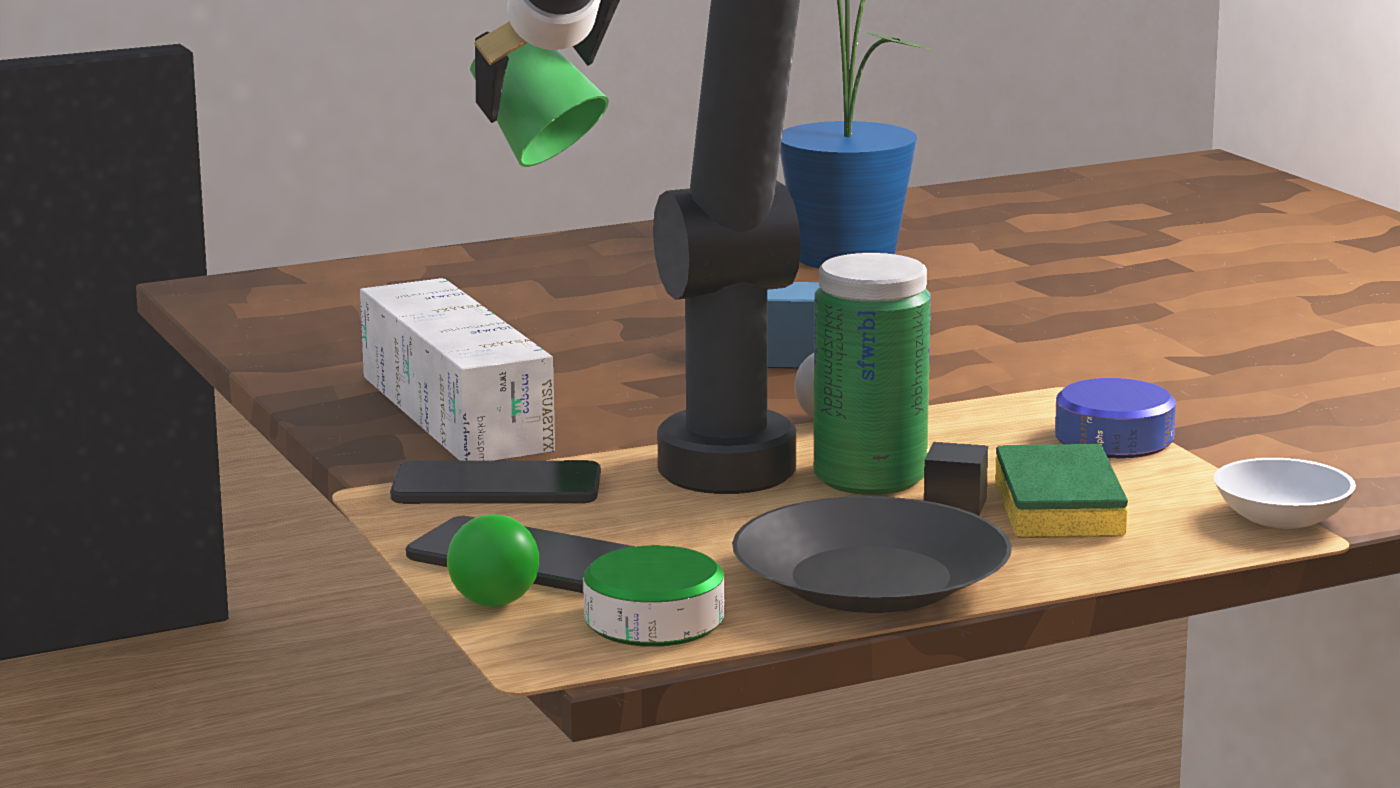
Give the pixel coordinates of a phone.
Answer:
(496, 482)

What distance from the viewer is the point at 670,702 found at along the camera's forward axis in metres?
1.649

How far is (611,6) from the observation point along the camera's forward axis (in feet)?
7.332

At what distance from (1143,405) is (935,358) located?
26.8 cm

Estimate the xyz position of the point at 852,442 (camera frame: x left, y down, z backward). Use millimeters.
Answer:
(-103, 33, -1917)

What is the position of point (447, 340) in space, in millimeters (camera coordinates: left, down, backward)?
(182, -39, -2042)

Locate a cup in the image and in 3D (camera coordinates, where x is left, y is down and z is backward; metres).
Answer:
(545, 104), at (0.125, -0.234, -2.284)

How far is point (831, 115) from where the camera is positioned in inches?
183.87

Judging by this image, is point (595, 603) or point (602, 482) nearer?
point (595, 603)

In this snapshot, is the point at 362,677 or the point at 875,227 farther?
the point at 362,677

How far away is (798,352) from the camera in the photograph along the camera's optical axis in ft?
7.238

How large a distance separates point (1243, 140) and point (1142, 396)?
3.018 feet

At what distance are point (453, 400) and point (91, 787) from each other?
4.786 feet

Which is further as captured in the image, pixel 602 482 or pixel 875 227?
pixel 875 227

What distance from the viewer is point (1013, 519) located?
1.860 m

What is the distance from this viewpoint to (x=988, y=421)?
6.821 feet

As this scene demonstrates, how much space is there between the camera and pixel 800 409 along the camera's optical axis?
2.116 meters

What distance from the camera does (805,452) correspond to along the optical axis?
2016 millimetres

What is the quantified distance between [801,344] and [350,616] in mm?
1690
